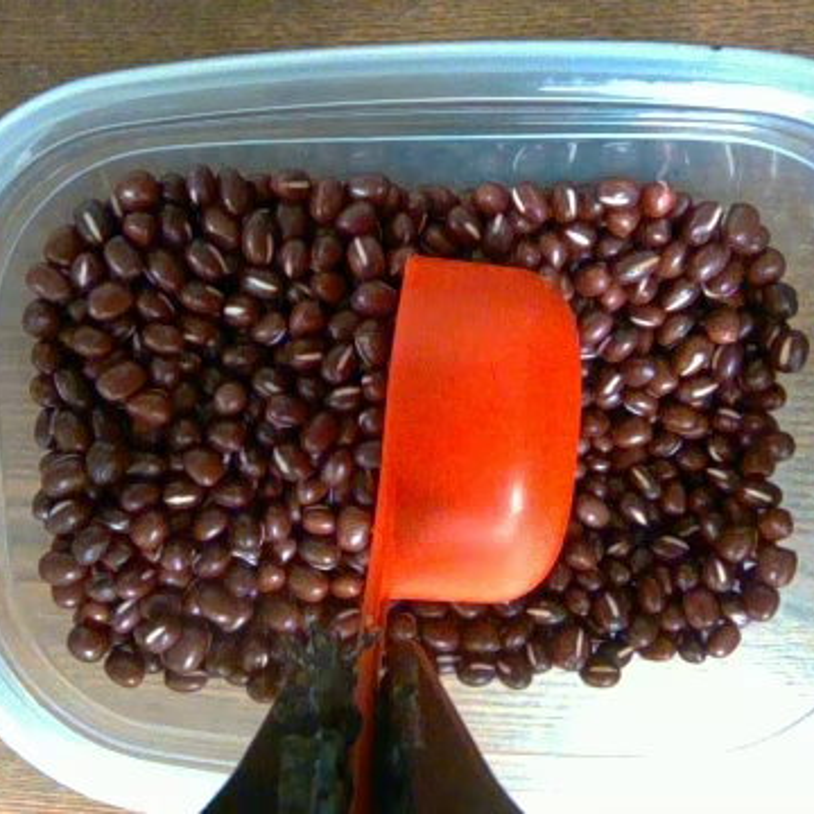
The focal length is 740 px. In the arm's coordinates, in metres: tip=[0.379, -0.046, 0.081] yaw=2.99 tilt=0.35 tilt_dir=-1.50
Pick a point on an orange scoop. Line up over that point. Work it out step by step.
Orange scoop: pixel (485, 380)
Spot straight below the gripper: (406, 514)
Gap right in the image: about 0.014 m
Gap up in the image: about 0.038 m
Image right, in the arm's axes = (cos(yaw), sin(yaw)) = (cos(2.99), sin(2.99)) = (-0.989, 0.151)
Image up, in the arm's axes = (-sin(yaw), cos(yaw)) = (-0.151, -0.989)
Move = gap right * image right + gap up * image up = 0.014 * (-0.989, 0.151) + 0.038 * (-0.151, -0.989) = (-0.020, -0.035) m
Target = tip + move = (0.379, -0.046) + (-0.020, -0.035) = (0.359, -0.081) m
Length of the move = sqrt((-0.020)^2 + (-0.035)^2) = 0.040 m
Lined up before the move (within 0.02 m)? 0.040 >= 0.02, so no
